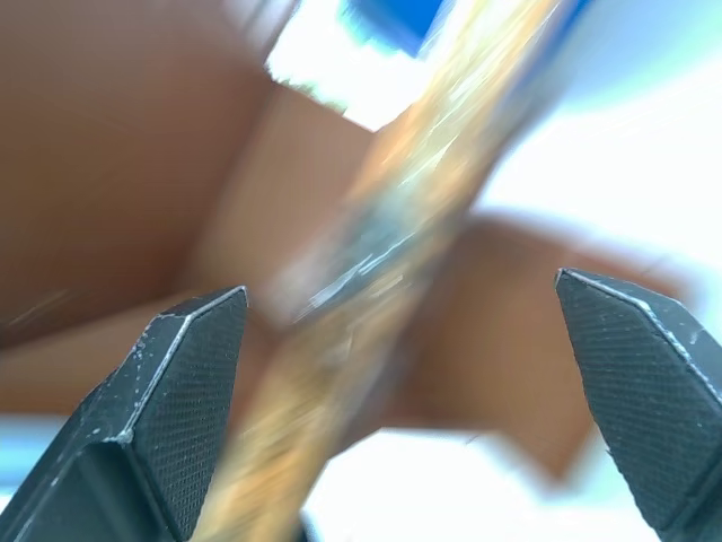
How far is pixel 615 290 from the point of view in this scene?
0.083 m

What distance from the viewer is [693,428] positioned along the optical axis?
0.064 m

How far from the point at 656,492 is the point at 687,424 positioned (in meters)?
0.015

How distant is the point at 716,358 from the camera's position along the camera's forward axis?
66 millimetres

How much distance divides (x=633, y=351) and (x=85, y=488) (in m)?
0.087

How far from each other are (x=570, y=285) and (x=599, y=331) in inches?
0.58

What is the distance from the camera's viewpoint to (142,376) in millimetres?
66

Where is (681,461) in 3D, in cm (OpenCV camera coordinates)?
(4.8, 2.8, 6.6)

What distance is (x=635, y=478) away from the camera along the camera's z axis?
7.7cm

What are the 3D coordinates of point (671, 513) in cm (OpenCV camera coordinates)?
(4.8, 3.7, 6.8)

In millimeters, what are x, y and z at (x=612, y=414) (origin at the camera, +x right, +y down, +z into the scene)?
(48, 27, 84)

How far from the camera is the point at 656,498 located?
7.1 centimetres

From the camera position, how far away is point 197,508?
77 millimetres

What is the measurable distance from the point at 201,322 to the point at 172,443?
0.069ft

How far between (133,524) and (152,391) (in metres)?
0.020

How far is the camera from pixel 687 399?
0.065 m

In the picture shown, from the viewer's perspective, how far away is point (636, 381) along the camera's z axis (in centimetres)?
7.7

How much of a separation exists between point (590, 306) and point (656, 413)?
25 millimetres
